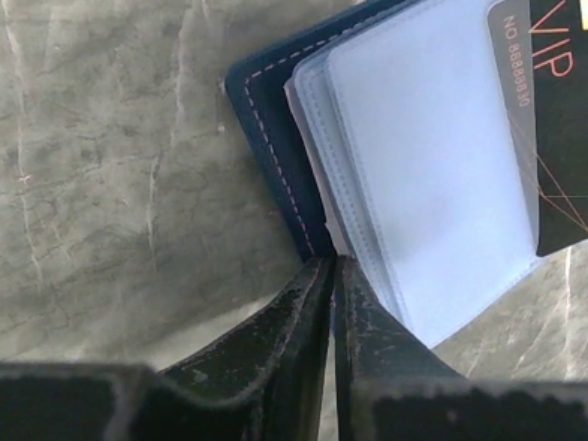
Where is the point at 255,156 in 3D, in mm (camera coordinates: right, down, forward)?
(-8, -14, 129)

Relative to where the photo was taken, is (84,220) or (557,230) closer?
(84,220)

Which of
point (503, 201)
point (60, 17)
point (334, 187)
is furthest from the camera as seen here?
point (503, 201)

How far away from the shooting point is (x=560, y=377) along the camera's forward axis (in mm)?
232

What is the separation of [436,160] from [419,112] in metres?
0.014

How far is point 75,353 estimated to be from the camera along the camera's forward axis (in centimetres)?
14.0

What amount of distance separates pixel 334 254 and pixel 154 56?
0.208 ft

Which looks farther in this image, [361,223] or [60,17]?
[361,223]

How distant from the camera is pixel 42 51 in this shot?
108 millimetres

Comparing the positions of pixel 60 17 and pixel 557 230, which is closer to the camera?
pixel 60 17

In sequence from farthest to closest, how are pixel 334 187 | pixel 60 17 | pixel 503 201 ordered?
pixel 503 201
pixel 334 187
pixel 60 17

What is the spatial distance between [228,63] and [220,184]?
27 millimetres

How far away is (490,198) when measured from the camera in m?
0.153

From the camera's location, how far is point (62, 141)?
0.116 m

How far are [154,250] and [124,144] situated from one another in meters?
0.026

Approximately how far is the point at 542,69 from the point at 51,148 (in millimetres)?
112

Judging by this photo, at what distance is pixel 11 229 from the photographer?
0.121 metres

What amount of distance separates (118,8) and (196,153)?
0.033 metres

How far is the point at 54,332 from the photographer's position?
0.445ft

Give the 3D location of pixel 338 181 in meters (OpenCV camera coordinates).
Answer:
(0.010, -0.009, 0.130)

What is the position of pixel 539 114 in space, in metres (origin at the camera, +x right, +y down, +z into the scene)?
(0.063, -0.027, 0.145)

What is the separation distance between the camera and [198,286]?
0.472ft

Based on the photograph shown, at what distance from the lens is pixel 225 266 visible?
144 mm
